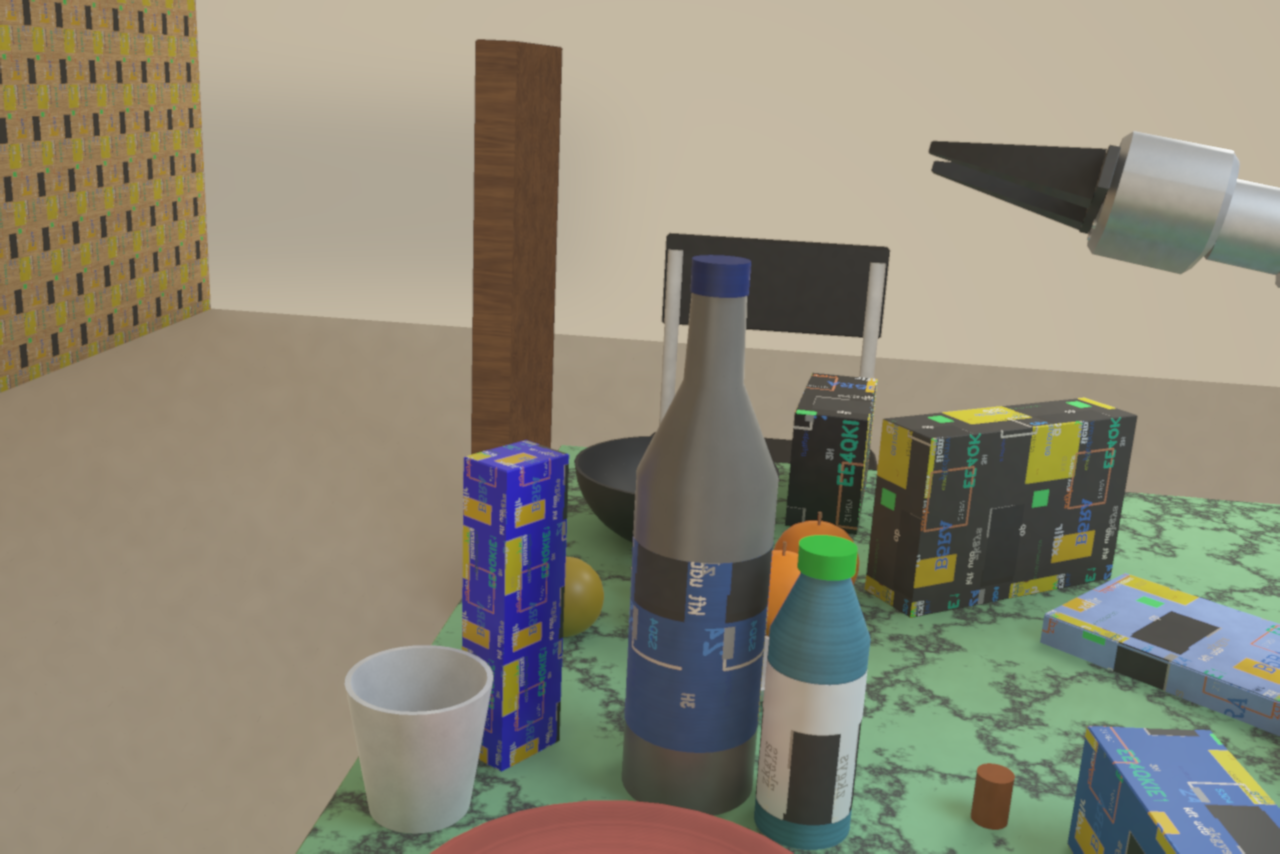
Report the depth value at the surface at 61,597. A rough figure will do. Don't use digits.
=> Two thousand six hundred forty-four millimetres.
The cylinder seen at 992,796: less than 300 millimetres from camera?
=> No.
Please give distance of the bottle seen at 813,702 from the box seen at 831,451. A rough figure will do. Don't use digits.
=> Four hundred eighty-six millimetres.
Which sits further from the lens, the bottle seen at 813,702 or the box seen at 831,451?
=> The box.
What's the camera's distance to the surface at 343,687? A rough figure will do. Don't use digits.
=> Two thousand three hundred twenty-seven millimetres.
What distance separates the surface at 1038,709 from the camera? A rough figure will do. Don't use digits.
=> Eight hundred thirteen millimetres.
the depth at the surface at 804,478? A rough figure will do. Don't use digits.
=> One thousand one hundred five millimetres.
